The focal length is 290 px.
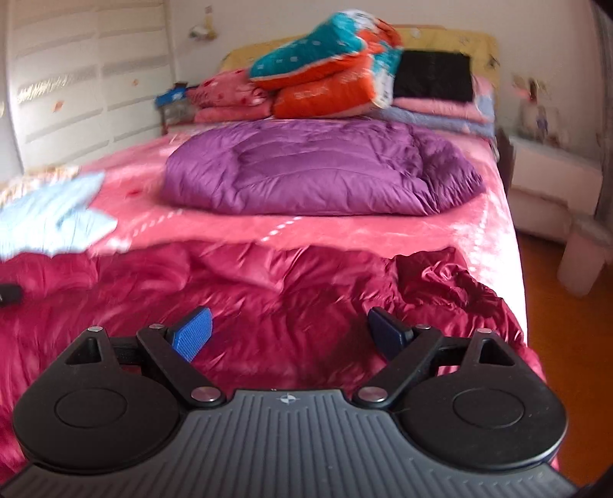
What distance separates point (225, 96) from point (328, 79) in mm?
660

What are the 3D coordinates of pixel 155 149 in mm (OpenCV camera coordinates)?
(-523, -365, 933)

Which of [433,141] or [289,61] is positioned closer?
[433,141]

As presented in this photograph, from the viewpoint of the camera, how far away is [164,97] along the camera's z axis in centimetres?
207.4

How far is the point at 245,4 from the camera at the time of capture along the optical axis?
1.53 meters

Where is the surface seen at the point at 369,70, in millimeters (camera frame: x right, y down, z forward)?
(296, -706, 951)

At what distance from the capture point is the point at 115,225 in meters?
0.35

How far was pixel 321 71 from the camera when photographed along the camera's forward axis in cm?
102.5

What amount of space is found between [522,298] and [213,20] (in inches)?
102.48

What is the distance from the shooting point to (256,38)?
5.461ft

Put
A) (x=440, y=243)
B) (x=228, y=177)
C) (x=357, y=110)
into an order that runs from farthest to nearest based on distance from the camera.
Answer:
(x=357, y=110) → (x=228, y=177) → (x=440, y=243)

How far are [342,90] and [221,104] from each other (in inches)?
30.60

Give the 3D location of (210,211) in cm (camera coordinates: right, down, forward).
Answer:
(-11.7, -5.0, 37.8)

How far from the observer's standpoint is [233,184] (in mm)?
372

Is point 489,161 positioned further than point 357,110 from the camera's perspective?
No

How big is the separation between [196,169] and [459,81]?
1133mm

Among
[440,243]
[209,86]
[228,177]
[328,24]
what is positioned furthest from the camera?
[209,86]

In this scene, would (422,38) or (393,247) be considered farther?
(422,38)

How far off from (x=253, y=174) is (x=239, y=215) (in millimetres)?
58

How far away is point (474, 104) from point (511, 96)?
1.614ft

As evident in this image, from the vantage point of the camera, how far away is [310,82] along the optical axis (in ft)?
3.67

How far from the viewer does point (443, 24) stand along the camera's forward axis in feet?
3.38

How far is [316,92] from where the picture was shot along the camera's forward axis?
1107 millimetres
